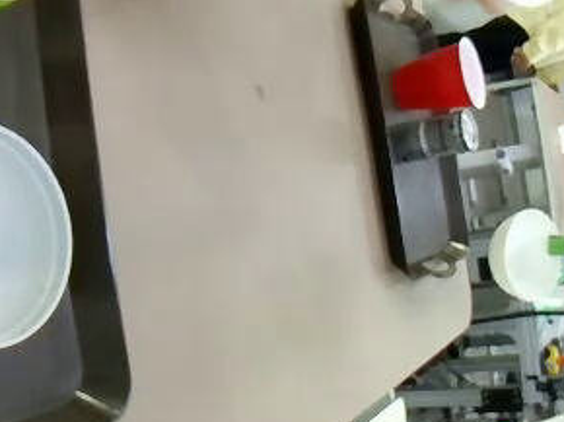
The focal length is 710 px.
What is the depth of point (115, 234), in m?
0.516
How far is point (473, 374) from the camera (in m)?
2.736
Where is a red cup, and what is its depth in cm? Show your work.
Location: (442, 80)
Edges: (435, 51), (440, 109)
Size in the image = sqrt((440 - 435)^2 + (109 - 51)^2) = 58 px
True size ≈ 8.3 cm
Depth = focal length * true size / size in the image = 710 * 8.3 / 58 = 101.6 cm
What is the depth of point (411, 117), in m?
1.003
